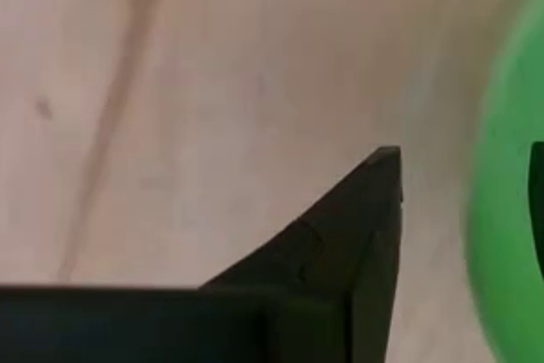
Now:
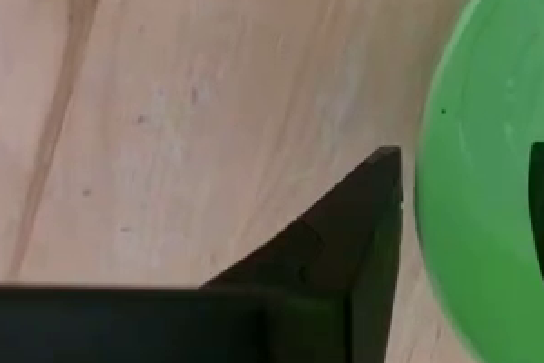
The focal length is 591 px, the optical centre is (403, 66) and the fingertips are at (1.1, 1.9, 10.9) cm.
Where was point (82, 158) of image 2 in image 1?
[141, 147]
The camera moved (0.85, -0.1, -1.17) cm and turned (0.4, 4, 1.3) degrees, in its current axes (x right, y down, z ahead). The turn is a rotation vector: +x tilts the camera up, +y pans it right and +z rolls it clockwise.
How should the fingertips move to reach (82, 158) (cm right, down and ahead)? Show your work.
Same point in image 1: (141, 147)
Lens distortion: small
Without the rotation = (141, 147) rotated by (-0.4, -4, -1.3) degrees = (92, 161)
Disparity in x = 92 - 82 = 10 px
Pixels from centre = 92 - 403 = -311 px
Depth = (focal length * move right - pixels from centre * move ahead) / disparity = (591 * 0.85 - (-311) * (-1.17)) / 10 = (502.35 - 363.87) / 10 = 138.48 / 10 = 13.8 cm
Right of the camera = (x - centre x) * depth / focal length = (82 - 403) * 13.8 / 591 = -7.5 cm
Down from the camera = (y - centre y) * depth / focal length = (158 - 66) * 13.8 / 591 = 2.1 cm
Offset = (right, down, depth) - fingertips = (-7.5, 2.1, 13.8) - (1.1, 1.9, 10.9) = (-8.6, 0.2, 2.9) cm
If I closed now, would that point be between the fingertips? no
